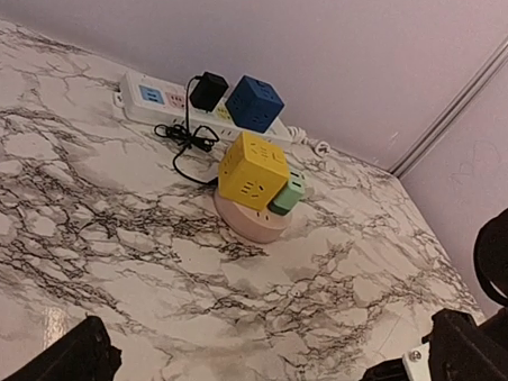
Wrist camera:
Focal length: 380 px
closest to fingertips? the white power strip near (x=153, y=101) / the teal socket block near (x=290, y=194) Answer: The teal socket block.
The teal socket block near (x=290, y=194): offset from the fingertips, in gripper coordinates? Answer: Right by 2.6 cm, down by 15.3 cm, forward by 31.6 cm.
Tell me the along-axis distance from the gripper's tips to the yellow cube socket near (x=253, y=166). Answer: Approximately 29.7 cm.
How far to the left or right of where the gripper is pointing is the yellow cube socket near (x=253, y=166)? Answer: Left by 1.6 cm.
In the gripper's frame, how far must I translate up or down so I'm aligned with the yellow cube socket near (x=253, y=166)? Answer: Down by 10.5 cm.
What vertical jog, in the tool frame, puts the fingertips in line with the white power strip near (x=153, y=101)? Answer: Down by 6.4 cm.
